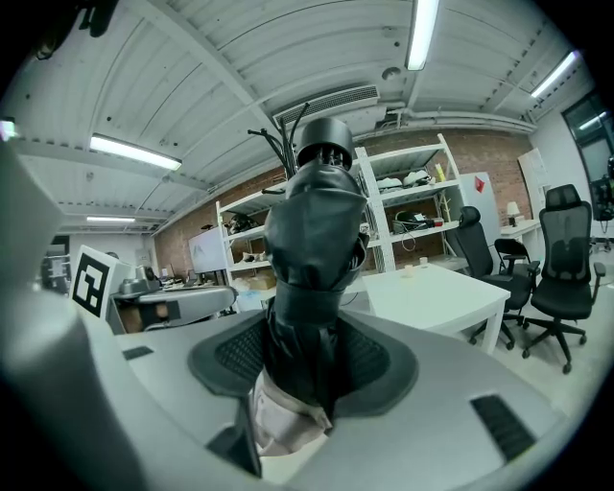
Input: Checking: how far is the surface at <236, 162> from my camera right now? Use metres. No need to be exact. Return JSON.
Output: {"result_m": 2.33}
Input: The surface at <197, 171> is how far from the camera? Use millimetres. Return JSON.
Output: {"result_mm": 2169}
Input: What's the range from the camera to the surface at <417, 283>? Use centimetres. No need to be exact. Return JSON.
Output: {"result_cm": 73}
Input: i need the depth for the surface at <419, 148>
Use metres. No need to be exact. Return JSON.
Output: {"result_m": 1.10}
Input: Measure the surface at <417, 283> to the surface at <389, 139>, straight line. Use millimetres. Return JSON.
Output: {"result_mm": 2126}
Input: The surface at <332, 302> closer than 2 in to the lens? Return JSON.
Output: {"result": false}
